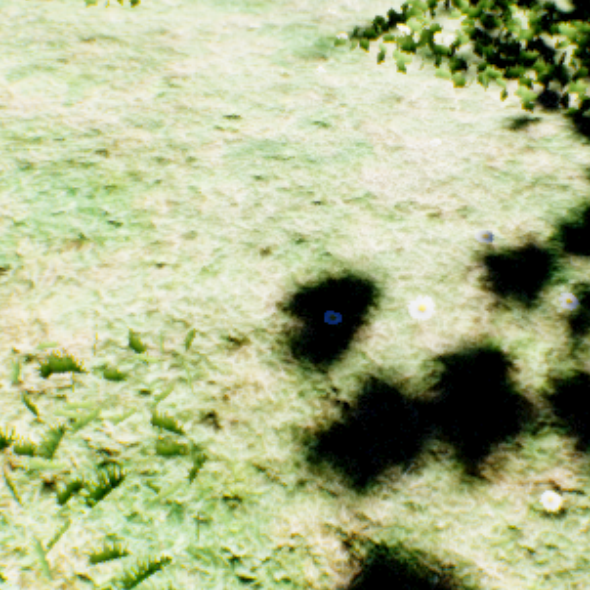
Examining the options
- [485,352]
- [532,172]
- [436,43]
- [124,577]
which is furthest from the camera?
[436,43]

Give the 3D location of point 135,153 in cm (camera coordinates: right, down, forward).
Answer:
(-72, -66, 292)

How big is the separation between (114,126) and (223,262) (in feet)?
3.64

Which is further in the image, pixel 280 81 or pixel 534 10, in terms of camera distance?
pixel 534 10

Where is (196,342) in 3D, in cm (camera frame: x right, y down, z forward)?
(-32, 15, 222)

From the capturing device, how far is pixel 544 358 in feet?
6.90

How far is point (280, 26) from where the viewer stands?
399 cm

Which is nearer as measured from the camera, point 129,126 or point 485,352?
point 485,352

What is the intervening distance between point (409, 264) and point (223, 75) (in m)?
1.76

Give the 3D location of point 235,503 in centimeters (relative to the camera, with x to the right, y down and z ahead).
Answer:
(-15, 57, 185)

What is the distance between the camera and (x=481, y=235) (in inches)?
95.5

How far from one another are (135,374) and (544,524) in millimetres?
1328

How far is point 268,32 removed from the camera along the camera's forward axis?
3.92m

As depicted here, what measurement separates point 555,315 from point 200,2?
10.9ft

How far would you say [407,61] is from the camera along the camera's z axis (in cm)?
361

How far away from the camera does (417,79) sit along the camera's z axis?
3.51 m

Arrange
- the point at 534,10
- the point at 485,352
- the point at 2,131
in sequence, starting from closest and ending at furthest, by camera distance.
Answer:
the point at 485,352, the point at 2,131, the point at 534,10

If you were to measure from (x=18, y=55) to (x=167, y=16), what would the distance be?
962 mm

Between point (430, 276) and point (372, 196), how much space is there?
0.53 meters

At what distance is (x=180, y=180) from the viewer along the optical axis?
2777 millimetres

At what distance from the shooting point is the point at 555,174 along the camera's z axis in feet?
9.31

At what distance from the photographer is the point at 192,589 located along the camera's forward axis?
172cm

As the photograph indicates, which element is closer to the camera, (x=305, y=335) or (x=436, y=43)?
(x=305, y=335)
